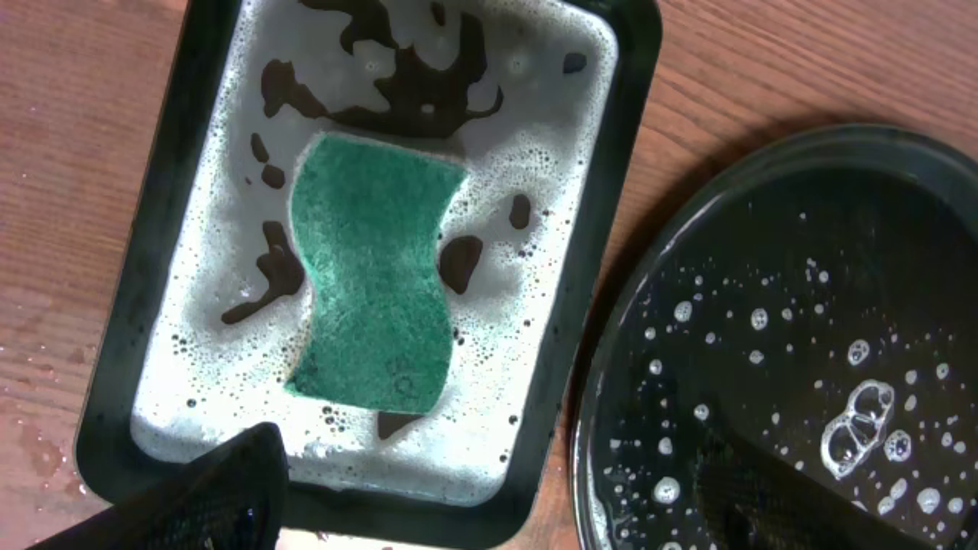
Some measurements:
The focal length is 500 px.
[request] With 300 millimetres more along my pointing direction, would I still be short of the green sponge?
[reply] No.
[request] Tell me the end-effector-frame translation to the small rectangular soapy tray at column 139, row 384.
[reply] The gripper should go 151 millimetres to the left, 63 millimetres down and 98 millimetres forward.
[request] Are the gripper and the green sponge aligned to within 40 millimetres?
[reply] No.
